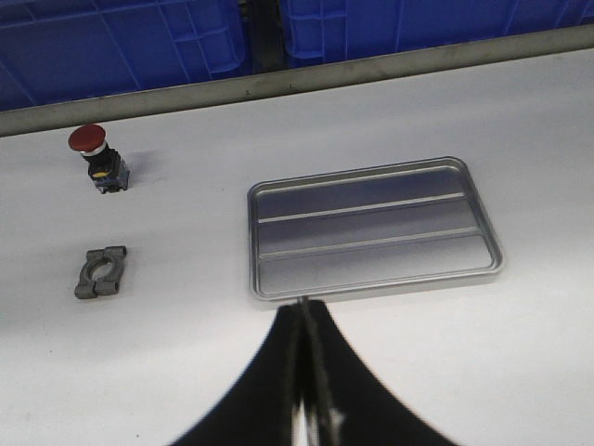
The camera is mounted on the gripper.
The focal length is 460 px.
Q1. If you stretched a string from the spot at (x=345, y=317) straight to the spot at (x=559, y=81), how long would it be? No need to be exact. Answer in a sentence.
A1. The distance from the spot at (x=345, y=317) to the spot at (x=559, y=81) is 0.40 metres.

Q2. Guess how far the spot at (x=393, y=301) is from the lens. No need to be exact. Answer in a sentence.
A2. The estimated depth of the spot at (x=393, y=301) from the camera is 0.41 metres.

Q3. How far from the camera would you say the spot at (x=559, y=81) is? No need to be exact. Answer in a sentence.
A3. The camera sees the spot at (x=559, y=81) at a depth of 0.56 metres.

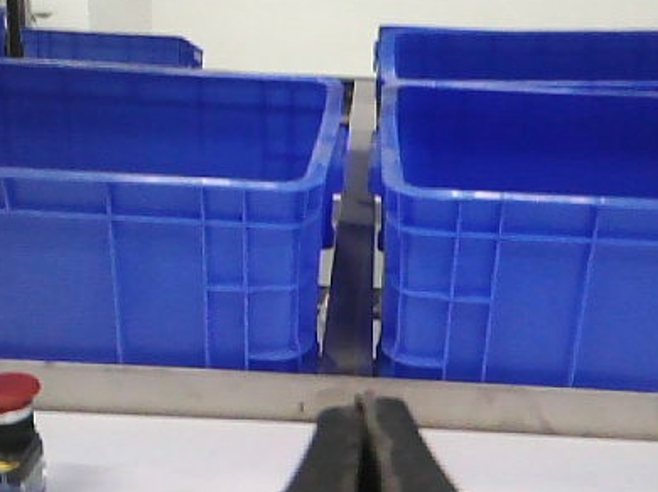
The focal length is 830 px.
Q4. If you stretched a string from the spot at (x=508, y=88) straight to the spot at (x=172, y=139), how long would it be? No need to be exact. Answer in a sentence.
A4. The distance from the spot at (x=508, y=88) to the spot at (x=172, y=139) is 0.34 metres.

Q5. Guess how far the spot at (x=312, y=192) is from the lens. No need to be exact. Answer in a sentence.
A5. The estimated depth of the spot at (x=312, y=192) from the camera is 0.56 metres.

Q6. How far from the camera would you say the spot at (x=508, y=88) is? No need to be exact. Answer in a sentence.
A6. The camera sees the spot at (x=508, y=88) at a depth of 0.82 metres.

